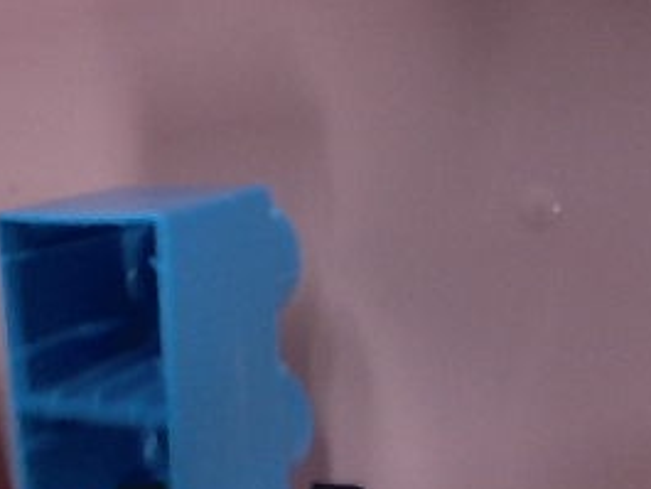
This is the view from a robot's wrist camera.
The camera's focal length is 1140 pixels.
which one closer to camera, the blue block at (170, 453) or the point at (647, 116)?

The blue block at (170, 453)

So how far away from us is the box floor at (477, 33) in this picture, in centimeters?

26.5 centimetres

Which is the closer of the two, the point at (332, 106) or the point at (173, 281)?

The point at (173, 281)

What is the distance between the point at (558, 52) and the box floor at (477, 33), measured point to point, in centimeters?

1.9 centimetres

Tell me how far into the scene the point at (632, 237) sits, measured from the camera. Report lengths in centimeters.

27.0 centimetres

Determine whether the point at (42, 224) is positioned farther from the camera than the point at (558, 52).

No

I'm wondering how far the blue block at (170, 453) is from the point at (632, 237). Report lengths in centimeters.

13.5 centimetres

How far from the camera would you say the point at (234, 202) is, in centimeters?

19.5 centimetres

